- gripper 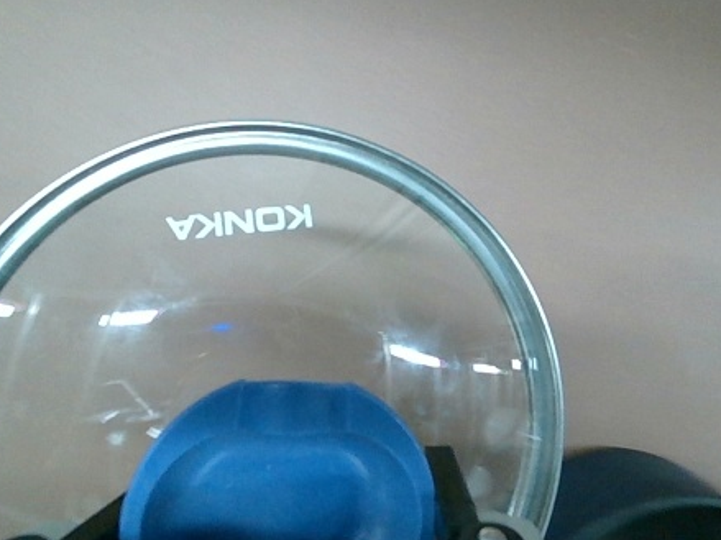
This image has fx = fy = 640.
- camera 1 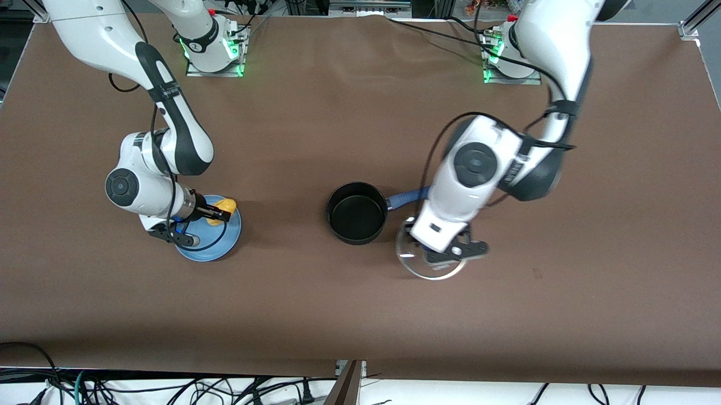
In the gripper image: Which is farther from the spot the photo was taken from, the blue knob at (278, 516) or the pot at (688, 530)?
The pot.
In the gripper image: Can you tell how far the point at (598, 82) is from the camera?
Approx. 36.1 centimeters.
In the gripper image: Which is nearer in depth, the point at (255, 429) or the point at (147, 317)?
The point at (255, 429).
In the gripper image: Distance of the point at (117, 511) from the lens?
Approx. 12.7 centimeters.
